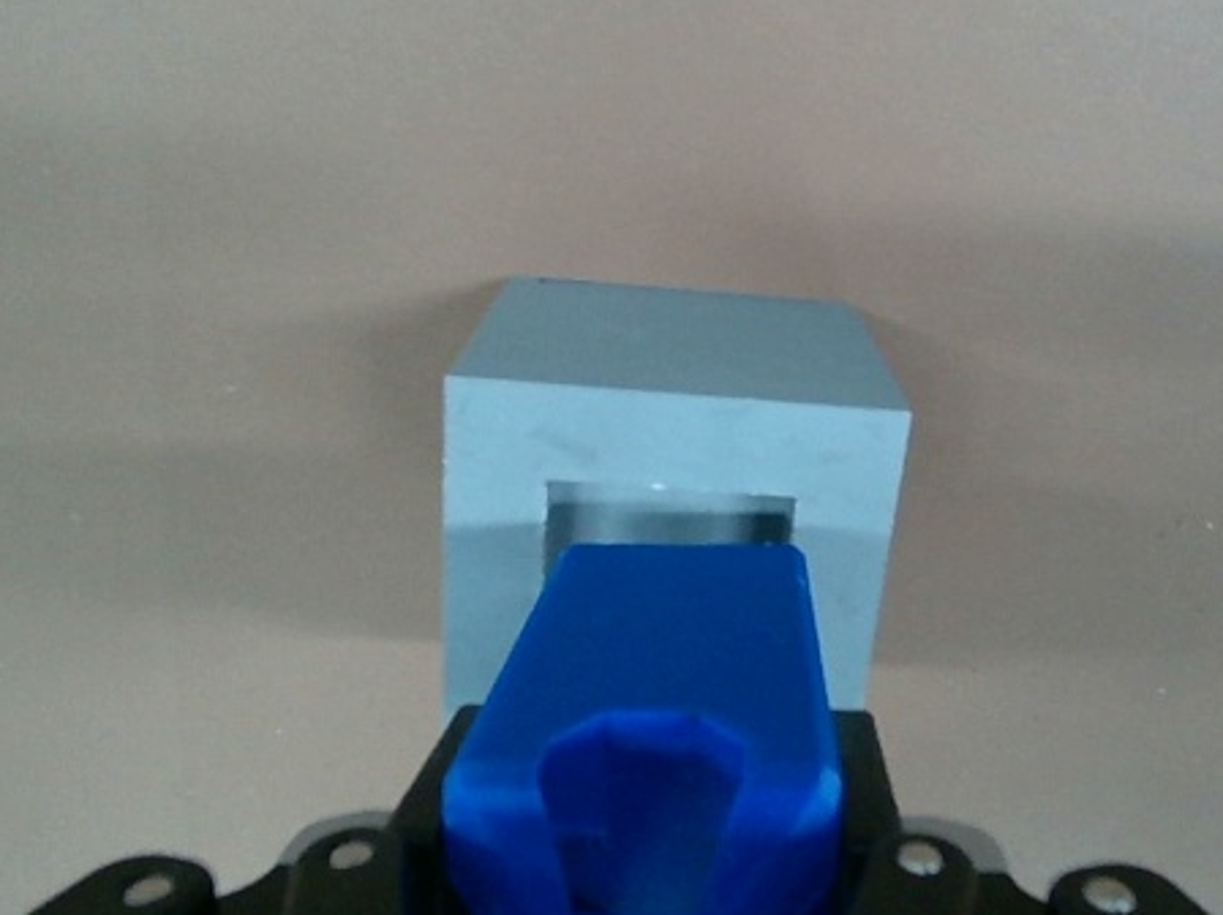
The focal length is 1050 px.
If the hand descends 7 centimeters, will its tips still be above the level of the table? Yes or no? Yes.
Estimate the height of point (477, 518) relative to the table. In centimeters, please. 7.9 centimeters.
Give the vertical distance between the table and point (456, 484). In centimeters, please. 7.9 centimeters.
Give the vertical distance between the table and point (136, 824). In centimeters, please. 0.0 centimeters.
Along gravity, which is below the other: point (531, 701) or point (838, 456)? Point (838, 456).
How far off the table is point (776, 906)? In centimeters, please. 17.7 centimeters.
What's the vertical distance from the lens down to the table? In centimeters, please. 26.8 centimeters.
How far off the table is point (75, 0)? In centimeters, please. 0.0 centimeters.
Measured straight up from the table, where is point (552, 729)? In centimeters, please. 15.7 centimeters.
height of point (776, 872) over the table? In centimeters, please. 17.5 centimeters.
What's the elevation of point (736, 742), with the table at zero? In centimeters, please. 16.0 centimeters.
